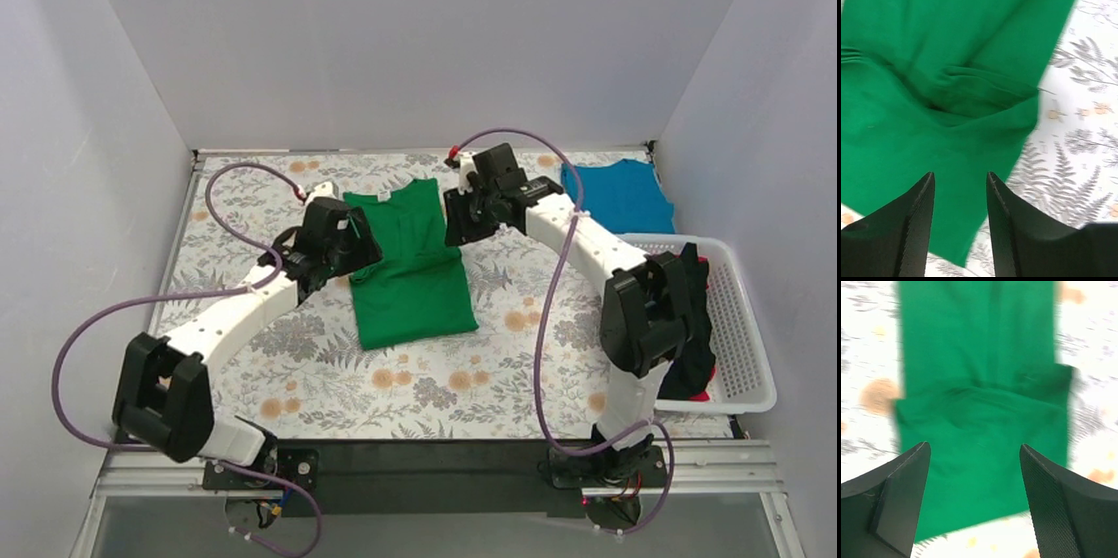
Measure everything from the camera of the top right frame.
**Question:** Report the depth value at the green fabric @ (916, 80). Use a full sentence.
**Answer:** The image puts the green fabric @ (916, 80) at a depth of 25.9 centimeters.

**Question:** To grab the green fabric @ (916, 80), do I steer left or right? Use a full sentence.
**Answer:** The lateral correction needed for the green fabric @ (916, 80) is to the left.

